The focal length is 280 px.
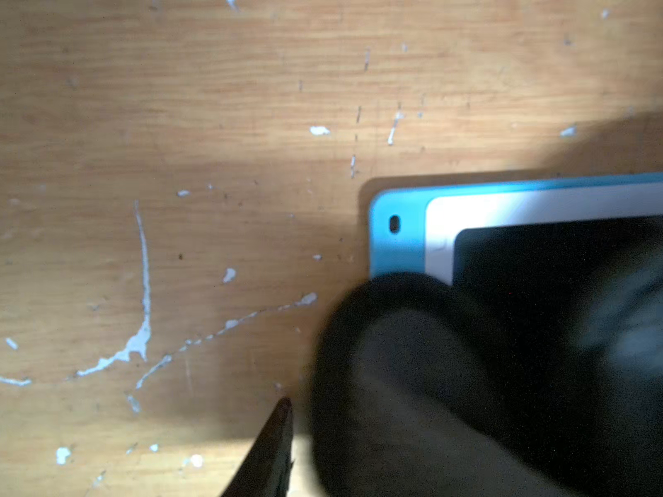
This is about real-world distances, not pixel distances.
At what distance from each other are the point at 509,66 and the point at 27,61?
12.5 centimetres

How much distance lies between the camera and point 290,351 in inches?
3.57

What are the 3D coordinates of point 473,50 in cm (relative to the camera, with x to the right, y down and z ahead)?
(3.8, -4.9, 7.4)

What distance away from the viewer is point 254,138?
0.08m

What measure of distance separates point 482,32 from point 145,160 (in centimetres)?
9.6

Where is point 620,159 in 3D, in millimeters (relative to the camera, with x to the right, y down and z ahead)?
(85, -25, 81)

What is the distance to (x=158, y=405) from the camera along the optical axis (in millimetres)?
94

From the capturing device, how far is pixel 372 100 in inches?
2.99

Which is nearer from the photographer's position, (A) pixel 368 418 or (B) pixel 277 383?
(A) pixel 368 418

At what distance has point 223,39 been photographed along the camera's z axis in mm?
72

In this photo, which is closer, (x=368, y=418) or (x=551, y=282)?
(x=368, y=418)

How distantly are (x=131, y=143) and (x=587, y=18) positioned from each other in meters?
0.13

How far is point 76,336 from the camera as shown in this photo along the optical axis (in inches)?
3.44

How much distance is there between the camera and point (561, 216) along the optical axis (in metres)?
0.08

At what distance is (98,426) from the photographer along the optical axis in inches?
3.72

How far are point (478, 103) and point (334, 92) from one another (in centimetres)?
4.0

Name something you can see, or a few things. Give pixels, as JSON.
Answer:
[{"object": "dark blurred mass", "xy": [408, 387]}]

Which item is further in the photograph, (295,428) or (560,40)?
(295,428)
